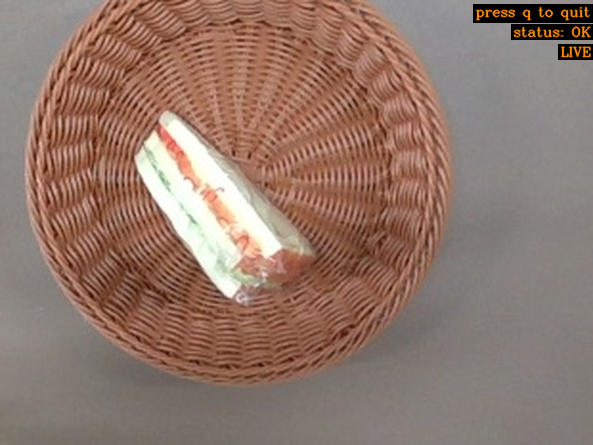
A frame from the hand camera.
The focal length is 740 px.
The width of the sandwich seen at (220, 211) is 2.3 inches.
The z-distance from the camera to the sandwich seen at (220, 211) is 18.6 inches.
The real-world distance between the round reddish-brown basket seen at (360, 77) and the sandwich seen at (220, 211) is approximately 5.8 inches.
